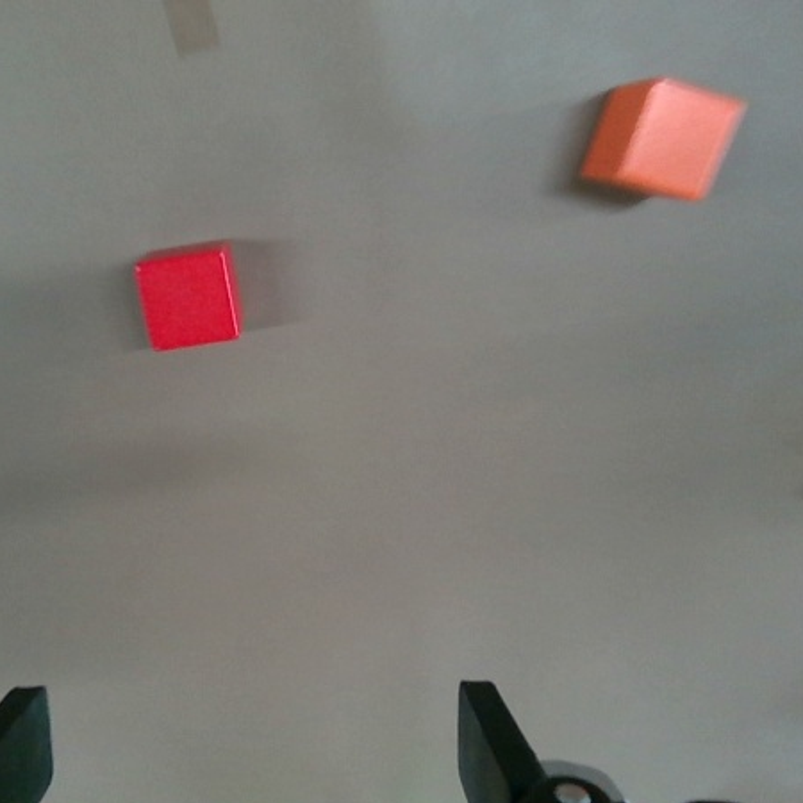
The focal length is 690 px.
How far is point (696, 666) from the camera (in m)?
0.548
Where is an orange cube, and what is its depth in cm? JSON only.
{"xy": [661, 136], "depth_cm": 35.0}
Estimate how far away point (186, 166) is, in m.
0.387
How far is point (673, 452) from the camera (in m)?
0.473
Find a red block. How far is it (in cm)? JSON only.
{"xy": [190, 297], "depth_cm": 37.0}
